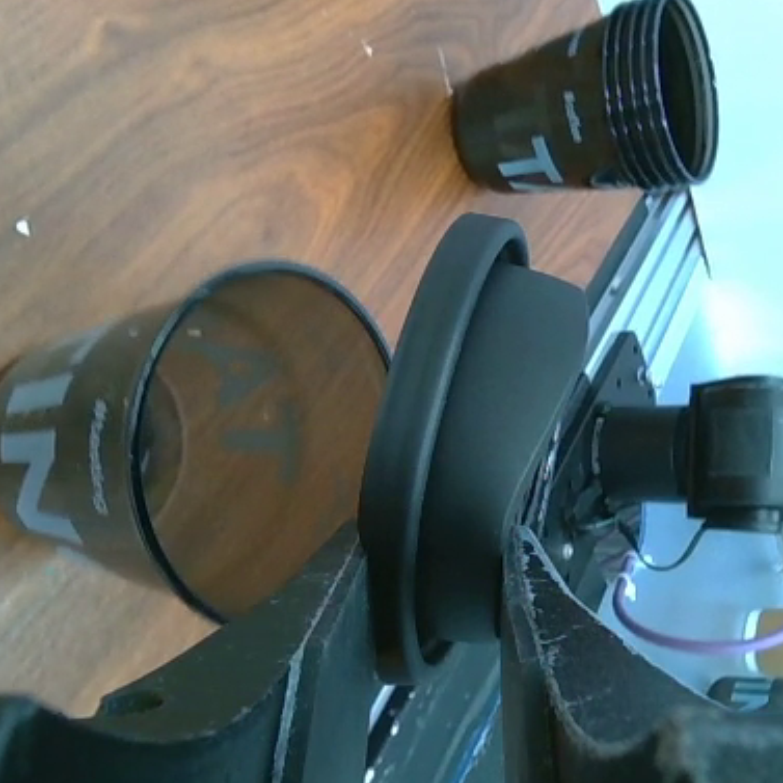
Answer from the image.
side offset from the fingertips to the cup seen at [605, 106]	Right by 2.5 in.
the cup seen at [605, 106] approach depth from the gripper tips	10.1 in.
